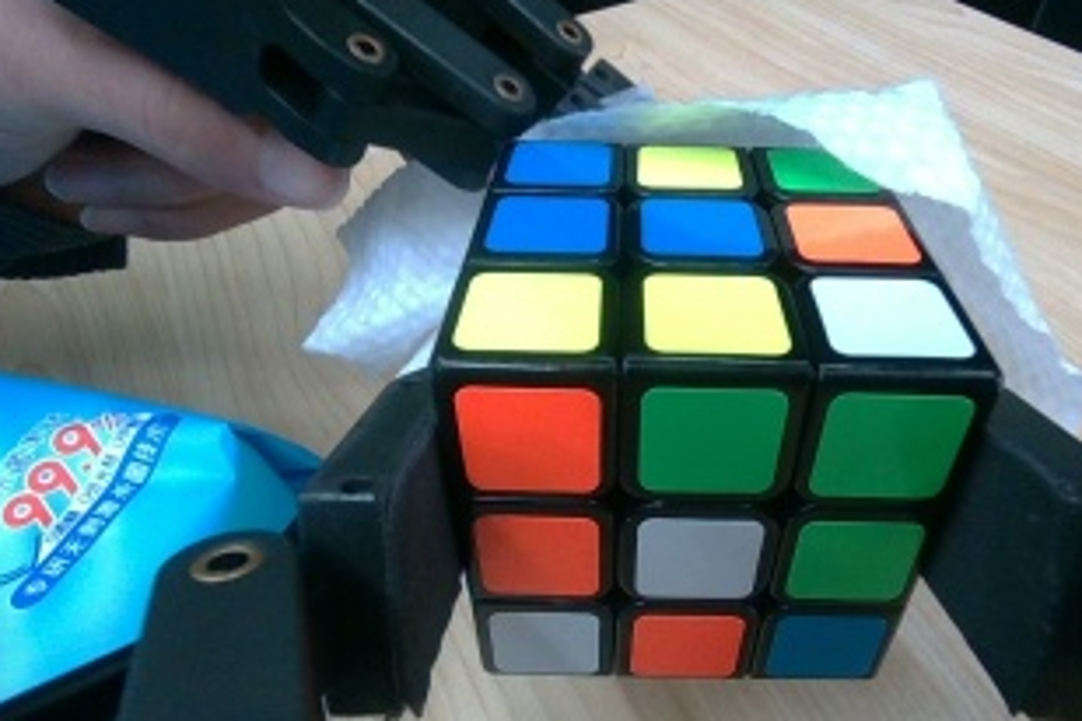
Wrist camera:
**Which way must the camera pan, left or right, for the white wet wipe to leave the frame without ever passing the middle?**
Left.

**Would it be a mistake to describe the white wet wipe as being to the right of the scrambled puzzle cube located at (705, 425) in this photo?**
No.

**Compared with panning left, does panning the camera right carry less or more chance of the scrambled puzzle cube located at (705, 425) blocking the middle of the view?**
More.

